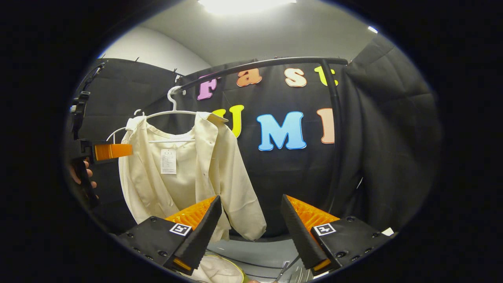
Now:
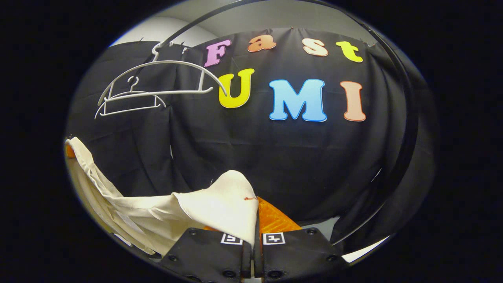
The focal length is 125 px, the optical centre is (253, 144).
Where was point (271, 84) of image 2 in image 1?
[258, 119]
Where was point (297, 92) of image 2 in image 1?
[280, 125]
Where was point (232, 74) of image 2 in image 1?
[224, 110]
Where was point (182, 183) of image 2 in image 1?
hidden
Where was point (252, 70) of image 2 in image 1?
[242, 107]
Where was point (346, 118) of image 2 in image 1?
[323, 142]
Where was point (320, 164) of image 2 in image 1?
[305, 183]
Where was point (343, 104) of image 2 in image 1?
[320, 130]
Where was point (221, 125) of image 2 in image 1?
hidden
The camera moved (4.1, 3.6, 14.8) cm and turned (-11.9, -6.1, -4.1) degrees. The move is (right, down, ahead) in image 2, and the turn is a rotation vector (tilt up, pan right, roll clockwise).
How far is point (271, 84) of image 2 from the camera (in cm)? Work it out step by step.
Same point in image 1: (258, 119)
Lens distortion: too large to triangulate
Estimated depth ≈ 68.2 cm
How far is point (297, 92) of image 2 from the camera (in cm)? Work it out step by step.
Same point in image 1: (280, 125)
Lens distortion: too large to triangulate
Estimated depth ≈ 64.8 cm
